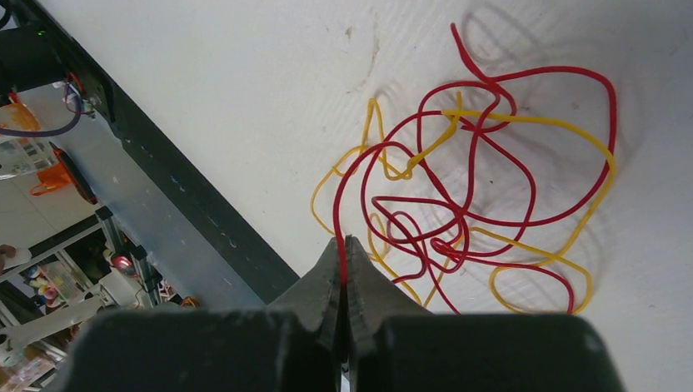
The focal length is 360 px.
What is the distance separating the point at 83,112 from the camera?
18.79 inches

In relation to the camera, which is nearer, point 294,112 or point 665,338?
point 665,338

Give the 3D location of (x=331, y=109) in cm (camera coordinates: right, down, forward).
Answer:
(-0.9, -4.9, 20.4)

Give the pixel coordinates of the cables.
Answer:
[455,113]

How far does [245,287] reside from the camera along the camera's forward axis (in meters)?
0.470

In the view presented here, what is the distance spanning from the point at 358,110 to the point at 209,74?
13.4 centimetres

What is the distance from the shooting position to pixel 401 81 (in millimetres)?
167

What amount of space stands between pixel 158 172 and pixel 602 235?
0.453m

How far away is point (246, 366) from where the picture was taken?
0.030m

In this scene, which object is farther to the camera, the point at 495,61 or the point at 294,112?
the point at 294,112

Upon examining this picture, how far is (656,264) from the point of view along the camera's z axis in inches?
5.43

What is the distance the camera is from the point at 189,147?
1.145ft

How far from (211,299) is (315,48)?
0.546m

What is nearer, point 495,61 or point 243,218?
point 495,61

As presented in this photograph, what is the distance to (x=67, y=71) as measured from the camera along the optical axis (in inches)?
16.89

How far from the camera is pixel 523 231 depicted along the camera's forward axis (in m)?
0.167

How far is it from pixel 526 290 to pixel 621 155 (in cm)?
8.5

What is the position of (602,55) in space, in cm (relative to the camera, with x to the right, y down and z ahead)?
(8.3, -4.6, 11.6)
